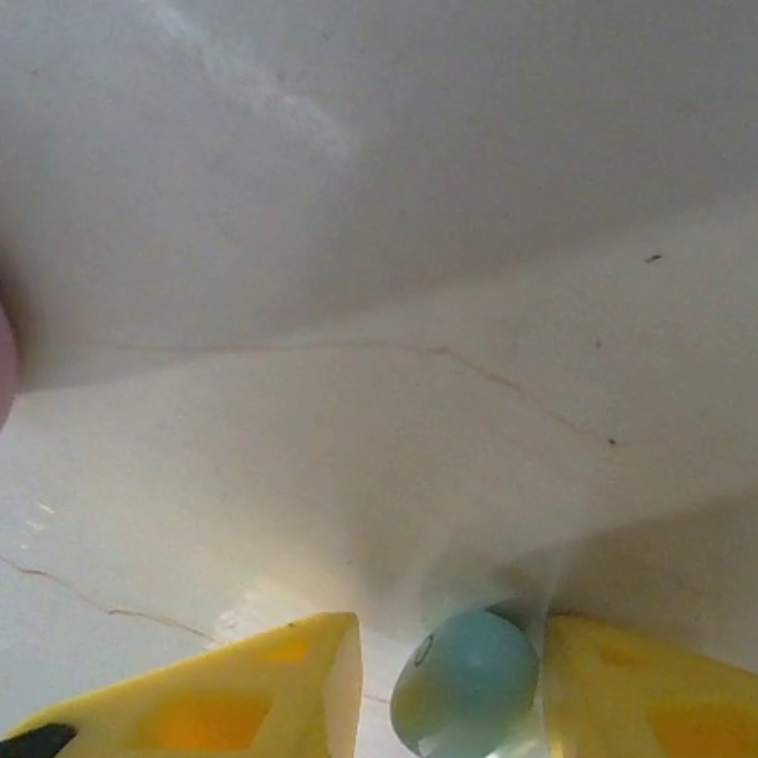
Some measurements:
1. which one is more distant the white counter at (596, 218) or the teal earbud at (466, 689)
The teal earbud
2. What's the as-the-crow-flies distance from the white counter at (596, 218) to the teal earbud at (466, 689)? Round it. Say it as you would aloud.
Two inches
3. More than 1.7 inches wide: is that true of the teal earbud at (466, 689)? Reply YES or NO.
NO
